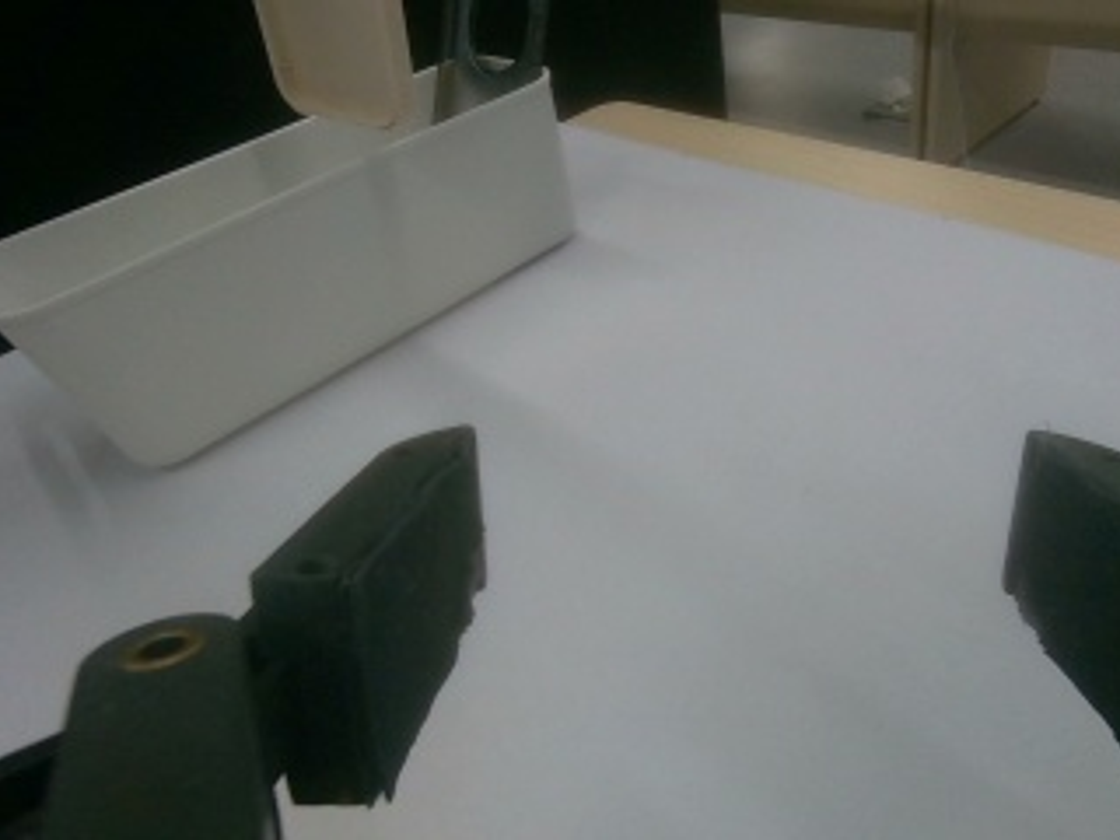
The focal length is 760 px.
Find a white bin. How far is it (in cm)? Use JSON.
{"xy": [211, 288], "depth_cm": 32.4}
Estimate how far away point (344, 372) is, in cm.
38.7
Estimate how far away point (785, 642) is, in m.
0.238
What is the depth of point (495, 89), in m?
0.423
